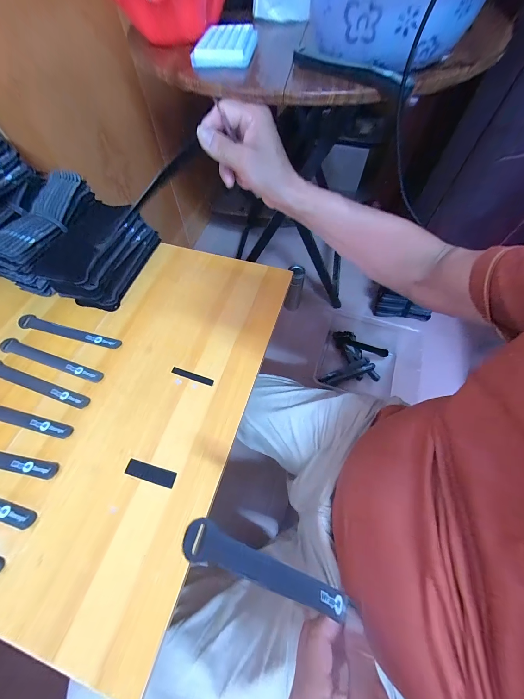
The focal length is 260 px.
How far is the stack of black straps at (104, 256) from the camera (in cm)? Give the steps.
Opposite edges: (127, 206), (68, 297)
Physical size ~ 19.9 cm
Apparent size = sqrt((127 - 68)**2 + (297 - 206)**2) = 108 px
Depth = focal length * physical size / apparent size = 260 * 19.9 / 108 = 47.9 cm
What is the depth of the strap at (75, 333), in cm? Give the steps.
Opposite edges: (19, 319), (121, 343)
Physical size ~ 18.0 cm
Apparent size = sqrt((121 - 19)**2 + (343 - 319)**2) = 105 px
Depth = focal length * physical size / apparent size = 260 * 18.0 / 105 = 44.6 cm
